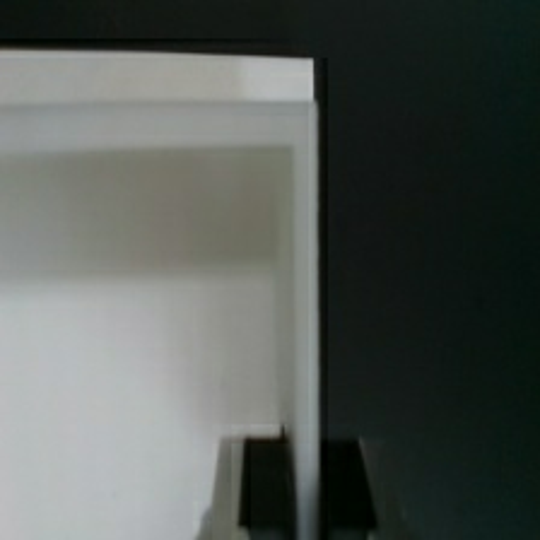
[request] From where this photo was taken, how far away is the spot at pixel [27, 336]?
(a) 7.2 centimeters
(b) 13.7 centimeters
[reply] (b) 13.7 centimeters
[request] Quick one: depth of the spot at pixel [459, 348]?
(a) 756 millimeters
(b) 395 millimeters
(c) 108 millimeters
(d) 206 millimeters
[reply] (d) 206 millimeters
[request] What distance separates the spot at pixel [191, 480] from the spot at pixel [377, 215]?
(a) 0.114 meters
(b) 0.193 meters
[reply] (a) 0.114 meters
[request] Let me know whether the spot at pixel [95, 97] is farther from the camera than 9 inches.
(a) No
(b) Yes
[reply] (a) No
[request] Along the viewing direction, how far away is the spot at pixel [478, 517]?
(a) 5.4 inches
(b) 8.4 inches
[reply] (b) 8.4 inches
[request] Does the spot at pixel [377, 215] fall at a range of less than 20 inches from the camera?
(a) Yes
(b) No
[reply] (a) Yes
